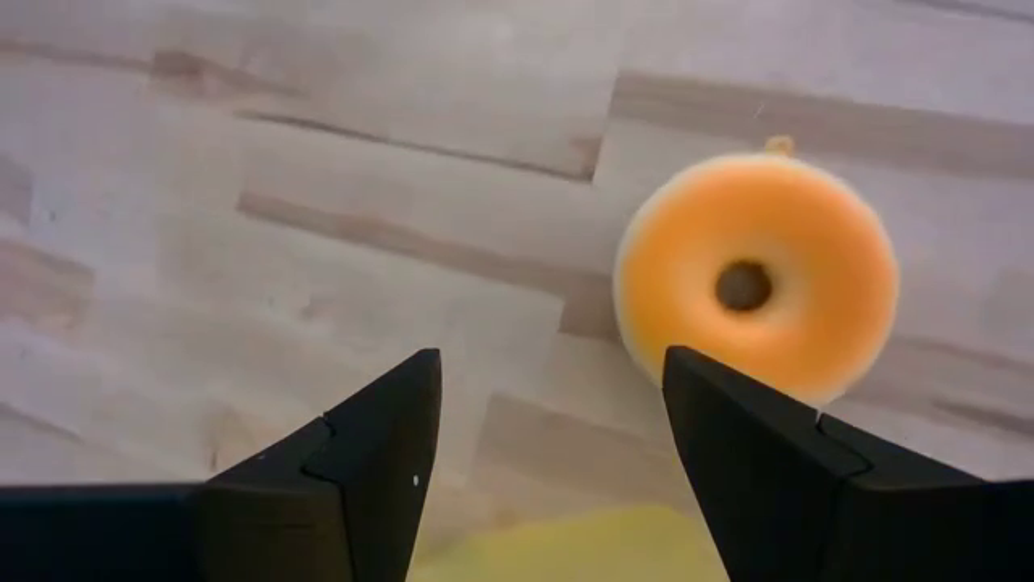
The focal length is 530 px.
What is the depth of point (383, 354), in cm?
23.2
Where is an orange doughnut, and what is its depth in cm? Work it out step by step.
Location: (758, 278)
Endpoints: (618, 253), (896, 294)
Size in pixels = √((896 - 618)² + (294 - 253)²) = 281 px
Actual size ≈ 8.6 cm
Distance from the camera = focal length × actual size / size in pixels = 530 × 8.6 / 281 = 16.2 cm
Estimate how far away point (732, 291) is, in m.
0.175
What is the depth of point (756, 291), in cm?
17.4
